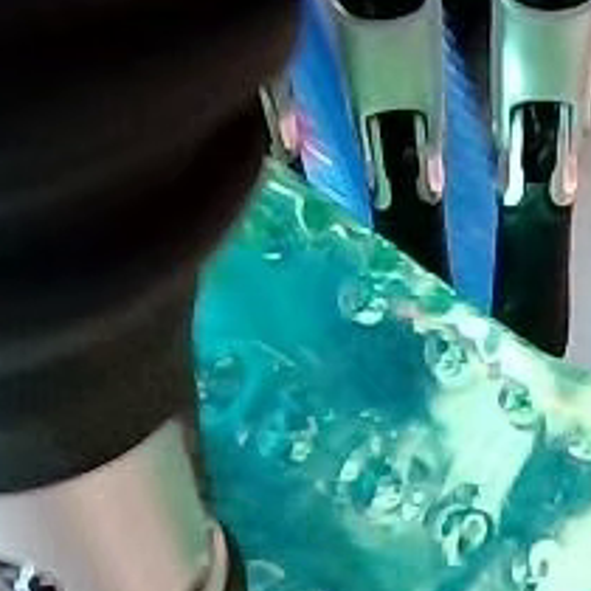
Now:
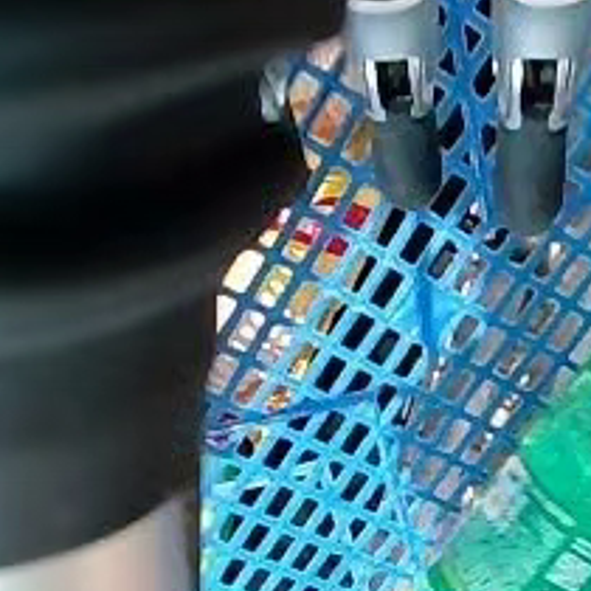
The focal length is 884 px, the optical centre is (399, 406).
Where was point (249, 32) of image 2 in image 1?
on the gripper
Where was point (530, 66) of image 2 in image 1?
moved
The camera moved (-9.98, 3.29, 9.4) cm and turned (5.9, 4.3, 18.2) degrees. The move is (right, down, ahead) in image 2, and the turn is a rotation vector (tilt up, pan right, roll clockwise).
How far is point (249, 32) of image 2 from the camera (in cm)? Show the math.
Same point in image 1: it moves with the camera, so can't triangulate
Depth ≈ 5.6 cm
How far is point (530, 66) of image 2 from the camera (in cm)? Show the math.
Same point in image 1: it moved, so can't triangulate
Depth ≈ 15.7 cm
